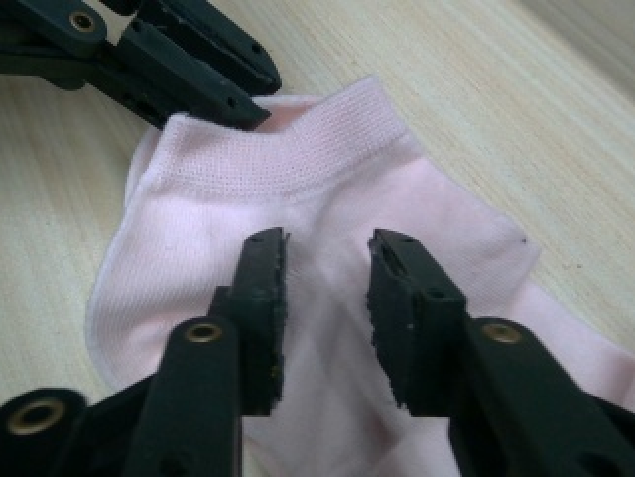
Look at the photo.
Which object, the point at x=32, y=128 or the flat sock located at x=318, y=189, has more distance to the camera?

point at x=32, y=128

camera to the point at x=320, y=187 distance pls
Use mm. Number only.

105

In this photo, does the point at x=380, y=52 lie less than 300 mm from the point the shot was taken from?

Yep

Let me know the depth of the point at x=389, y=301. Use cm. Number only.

8.0

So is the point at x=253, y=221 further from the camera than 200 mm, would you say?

Nope

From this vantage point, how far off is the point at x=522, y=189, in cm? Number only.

12.8

